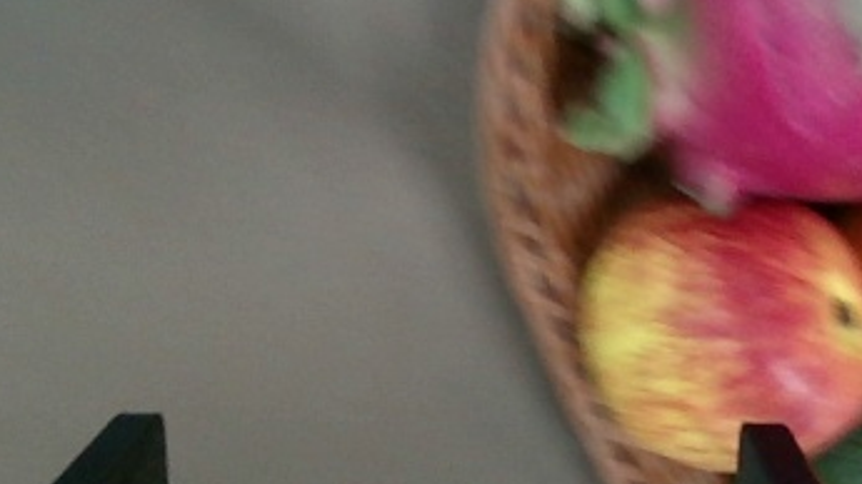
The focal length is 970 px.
If the apple were pushed sideways toward the image's nearest edge, would it go left or right? Return JSON. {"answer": "right"}
With pixel x growing to the right, is the apple's x-coordinate smaller or larger than the gripper's in the camera image? Return JSON. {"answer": "larger"}
